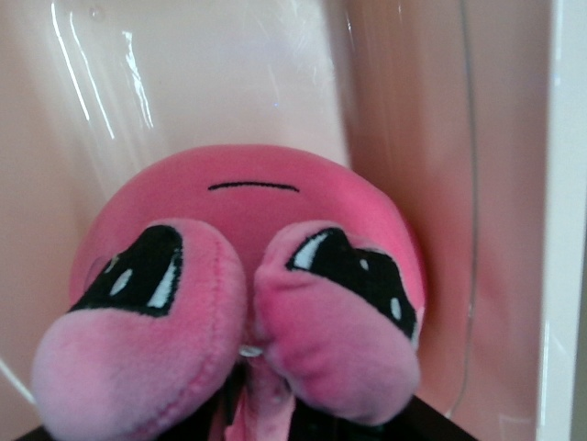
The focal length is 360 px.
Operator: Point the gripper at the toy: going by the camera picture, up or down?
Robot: It has to go up to point at the toy.
